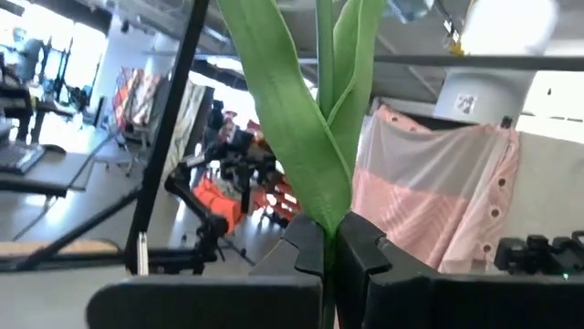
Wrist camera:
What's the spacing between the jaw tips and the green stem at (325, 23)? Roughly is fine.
0.07 m

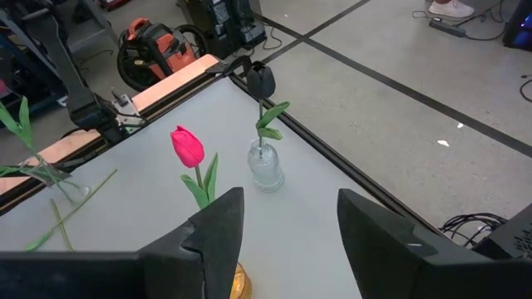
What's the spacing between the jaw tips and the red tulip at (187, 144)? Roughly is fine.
0.20 m

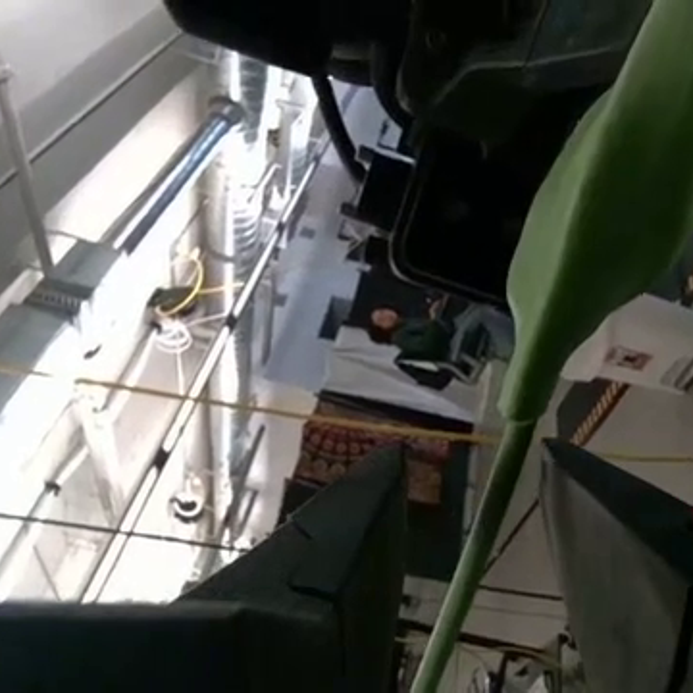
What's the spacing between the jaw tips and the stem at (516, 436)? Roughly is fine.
0.01 m

